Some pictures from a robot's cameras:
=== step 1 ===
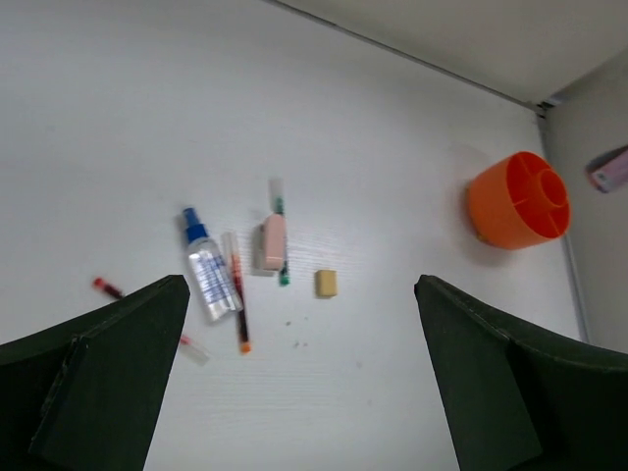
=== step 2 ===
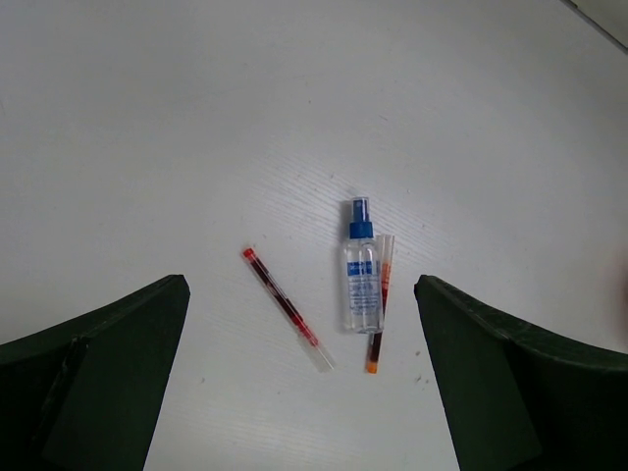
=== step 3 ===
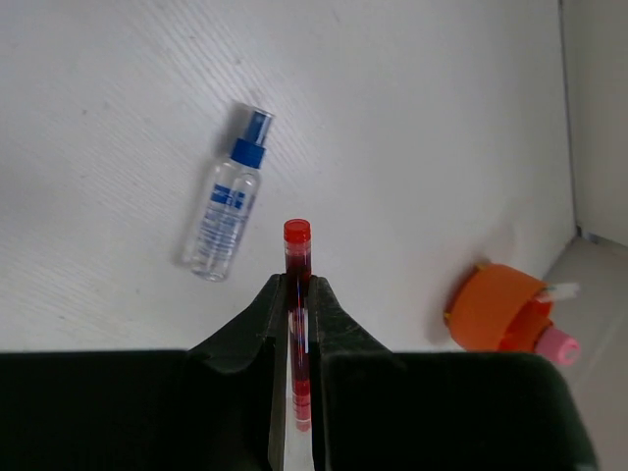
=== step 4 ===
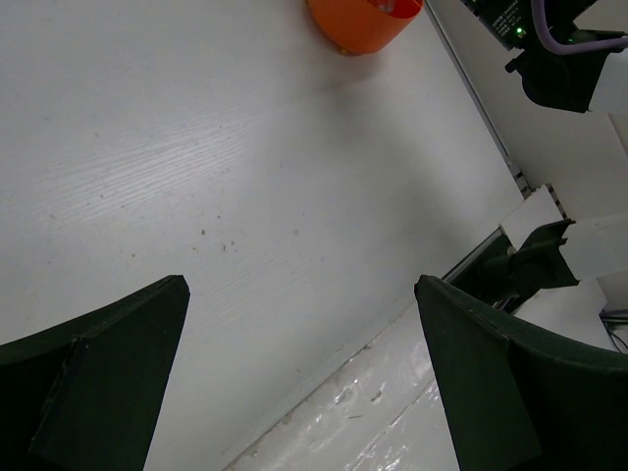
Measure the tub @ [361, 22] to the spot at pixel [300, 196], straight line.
243 millimetres

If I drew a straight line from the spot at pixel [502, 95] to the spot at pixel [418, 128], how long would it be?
258 millimetres

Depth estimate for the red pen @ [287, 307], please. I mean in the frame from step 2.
359 millimetres

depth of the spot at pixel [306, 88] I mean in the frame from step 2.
377 millimetres

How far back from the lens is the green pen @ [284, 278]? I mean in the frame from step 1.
472 millimetres

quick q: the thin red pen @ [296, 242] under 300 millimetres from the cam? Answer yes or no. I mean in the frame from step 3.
Yes

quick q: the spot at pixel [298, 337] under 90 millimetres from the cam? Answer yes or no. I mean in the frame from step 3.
No

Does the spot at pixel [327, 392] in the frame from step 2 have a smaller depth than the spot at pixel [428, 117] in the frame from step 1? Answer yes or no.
Yes

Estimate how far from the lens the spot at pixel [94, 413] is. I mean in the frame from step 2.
88 millimetres

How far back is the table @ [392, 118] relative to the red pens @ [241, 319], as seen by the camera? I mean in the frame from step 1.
206 millimetres

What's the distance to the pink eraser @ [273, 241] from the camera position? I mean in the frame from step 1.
446 millimetres

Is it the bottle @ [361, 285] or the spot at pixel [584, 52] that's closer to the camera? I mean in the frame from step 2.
The bottle @ [361, 285]

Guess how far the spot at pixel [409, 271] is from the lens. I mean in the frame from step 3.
490 millimetres

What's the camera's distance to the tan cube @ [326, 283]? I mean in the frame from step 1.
489 millimetres

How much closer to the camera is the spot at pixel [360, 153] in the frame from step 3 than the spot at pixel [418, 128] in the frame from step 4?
249 millimetres

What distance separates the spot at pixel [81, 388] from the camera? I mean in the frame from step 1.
83 millimetres

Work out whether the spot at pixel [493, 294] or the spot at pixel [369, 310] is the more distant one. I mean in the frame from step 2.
The spot at pixel [493, 294]

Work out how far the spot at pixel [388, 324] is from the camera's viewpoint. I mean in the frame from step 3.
510 millimetres

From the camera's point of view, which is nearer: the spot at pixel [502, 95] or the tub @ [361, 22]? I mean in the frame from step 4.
The tub @ [361, 22]

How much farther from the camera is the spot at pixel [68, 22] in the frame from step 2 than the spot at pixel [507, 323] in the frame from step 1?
218 millimetres

